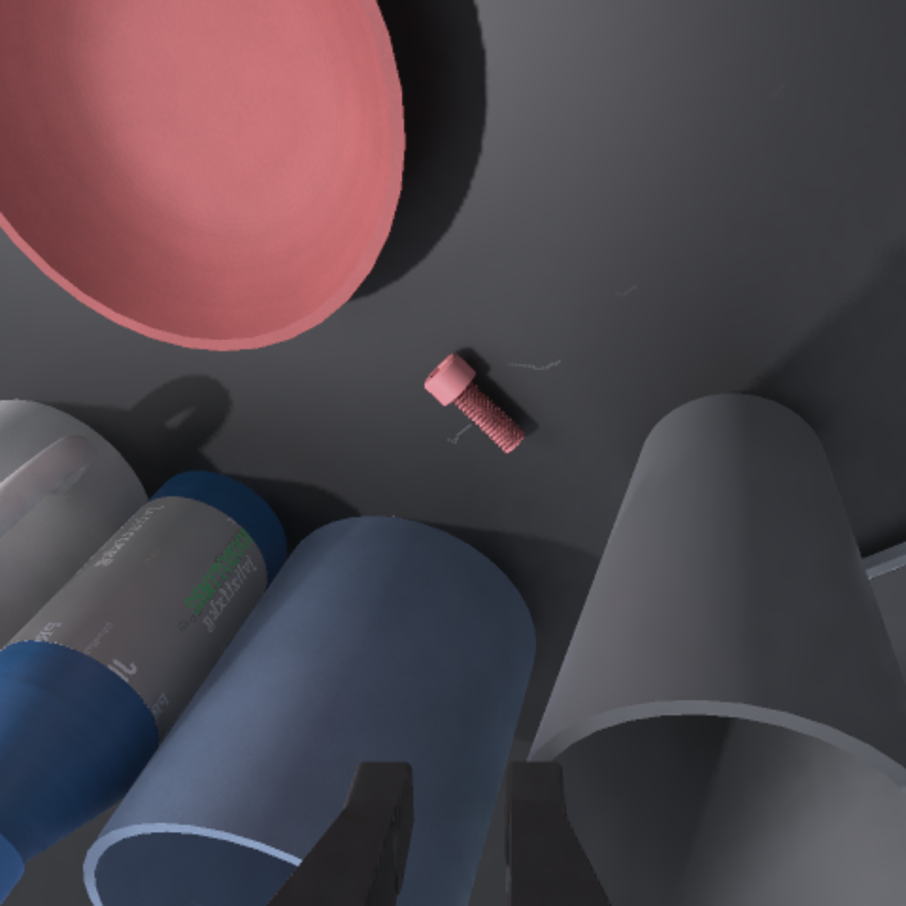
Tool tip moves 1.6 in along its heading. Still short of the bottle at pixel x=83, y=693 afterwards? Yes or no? Yes
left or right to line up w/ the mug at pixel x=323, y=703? Left
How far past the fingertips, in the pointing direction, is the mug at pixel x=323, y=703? 6.6 cm
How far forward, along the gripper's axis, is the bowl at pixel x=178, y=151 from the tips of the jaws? 9.9 cm
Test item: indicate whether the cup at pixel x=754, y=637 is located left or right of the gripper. Right
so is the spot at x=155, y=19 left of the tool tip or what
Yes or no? Yes
